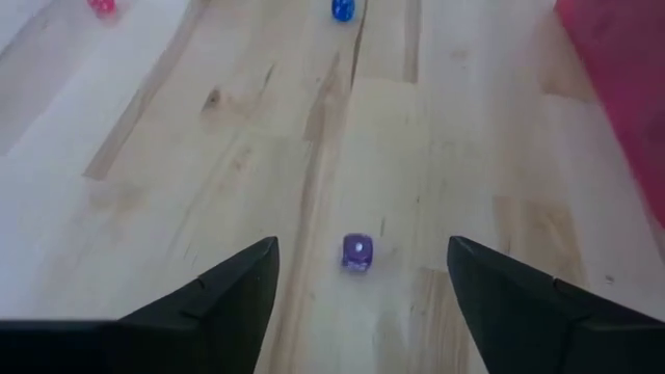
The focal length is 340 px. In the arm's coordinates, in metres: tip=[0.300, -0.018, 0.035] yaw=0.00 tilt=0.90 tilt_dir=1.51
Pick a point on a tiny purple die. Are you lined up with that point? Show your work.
Tiny purple die: at (355, 252)
Spot straight below the gripper: (349, 290)
Gap right in the picture ≈ 0.002 m
Gap up in the picture ≈ 0.014 m
Picture right, in the arm's axes = (cos(yaw), sin(yaw)) = (cos(0.00), sin(0.00)) = (1.000, 0.000)
Picture up, in the arm's axes = (-sin(yaw), cos(yaw)) = (0.000, 1.000)
Move = gap right · picture right + gap up · picture up = 0.002 · (1.000, 0.000) + 0.014 · (0.000, 1.000) = (0.002, 0.014) m
Target = tip + move = (0.300, -0.018) + (0.002, 0.014) = (0.302, -0.004) m
Length of the move = √(0.002² + 0.014²) = 0.014 m
Lined up (within 0.02 m)? 0.014 < 0.02, so yes
